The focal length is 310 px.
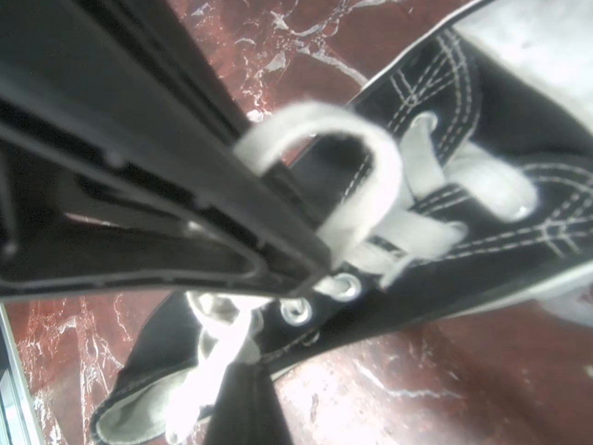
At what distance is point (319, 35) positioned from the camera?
17.1 cm

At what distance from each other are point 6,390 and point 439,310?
1.348 ft

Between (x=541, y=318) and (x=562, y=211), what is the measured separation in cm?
4.7

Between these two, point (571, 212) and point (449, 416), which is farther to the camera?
point (449, 416)

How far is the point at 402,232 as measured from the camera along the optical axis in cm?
9.4

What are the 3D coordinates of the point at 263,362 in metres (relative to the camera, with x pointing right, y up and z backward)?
(-0.013, -0.046, -0.114)

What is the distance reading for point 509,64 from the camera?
9.7cm

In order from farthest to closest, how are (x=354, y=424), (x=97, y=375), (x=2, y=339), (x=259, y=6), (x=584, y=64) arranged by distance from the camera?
(x=2, y=339) → (x=97, y=375) → (x=259, y=6) → (x=354, y=424) → (x=584, y=64)

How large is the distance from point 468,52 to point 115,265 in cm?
11.6

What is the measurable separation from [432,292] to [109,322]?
8.96 inches

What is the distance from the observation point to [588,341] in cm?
11.8

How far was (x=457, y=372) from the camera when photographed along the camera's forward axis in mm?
132

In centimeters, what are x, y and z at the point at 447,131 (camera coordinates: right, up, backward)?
(4.5, 2.7, -10.4)

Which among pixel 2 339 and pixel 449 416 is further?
pixel 2 339

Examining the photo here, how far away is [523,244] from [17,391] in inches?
16.29

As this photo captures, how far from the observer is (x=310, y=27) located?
0.569 feet

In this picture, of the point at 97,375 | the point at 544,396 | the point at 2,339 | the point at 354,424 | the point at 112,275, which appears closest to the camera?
the point at 112,275

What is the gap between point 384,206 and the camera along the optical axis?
7.0cm

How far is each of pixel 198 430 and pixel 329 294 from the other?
0.448 feet

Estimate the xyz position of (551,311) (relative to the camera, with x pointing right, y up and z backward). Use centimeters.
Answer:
(8.3, -2.7, -12.3)

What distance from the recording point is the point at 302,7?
0.581ft

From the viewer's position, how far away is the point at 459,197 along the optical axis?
9.3cm

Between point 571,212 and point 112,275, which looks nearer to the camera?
point 112,275
